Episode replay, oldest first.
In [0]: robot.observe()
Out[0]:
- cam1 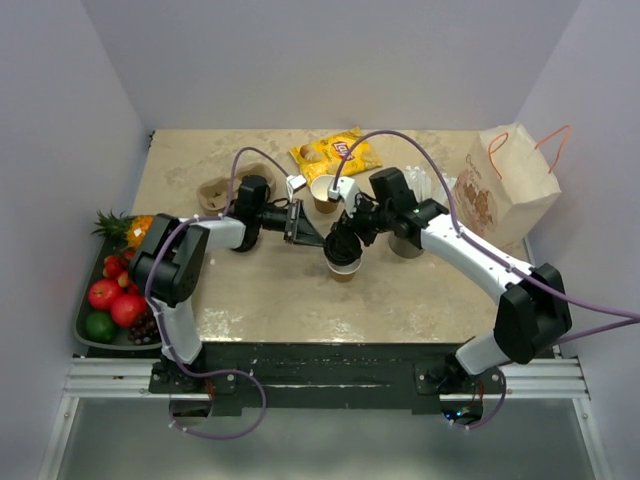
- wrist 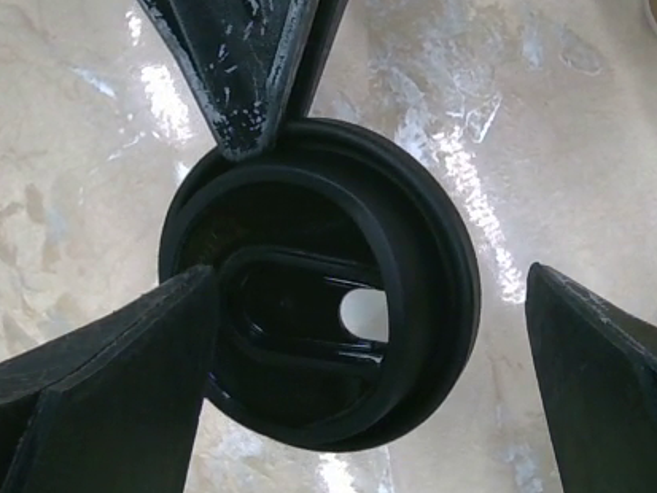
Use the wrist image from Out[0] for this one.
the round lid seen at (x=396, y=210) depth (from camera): 14.2 cm.
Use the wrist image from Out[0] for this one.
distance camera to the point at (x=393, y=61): 28.2 cm.
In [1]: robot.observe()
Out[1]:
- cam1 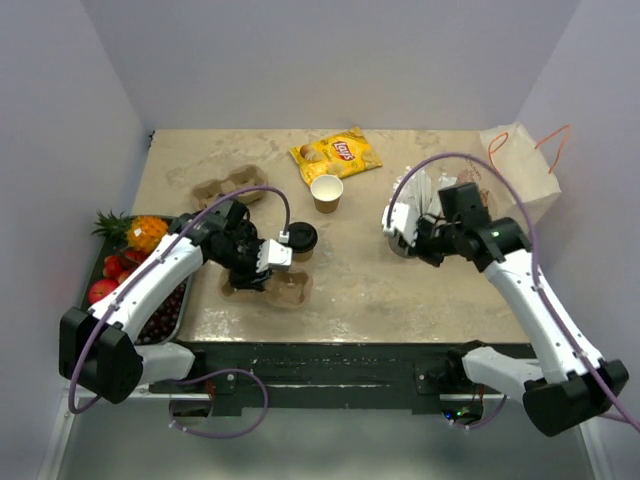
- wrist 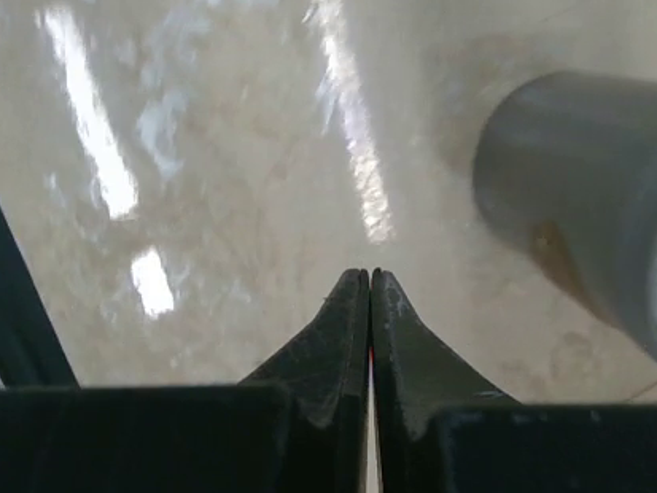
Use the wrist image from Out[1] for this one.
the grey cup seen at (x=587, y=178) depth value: 23.1 cm.
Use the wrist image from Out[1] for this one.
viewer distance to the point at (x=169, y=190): 31.5 cm.
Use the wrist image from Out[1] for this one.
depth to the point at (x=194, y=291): 33.3 cm.
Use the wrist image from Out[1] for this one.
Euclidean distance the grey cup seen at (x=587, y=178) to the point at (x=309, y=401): 19.1 cm.
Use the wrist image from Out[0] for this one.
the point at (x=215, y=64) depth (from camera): 14.4 cm.
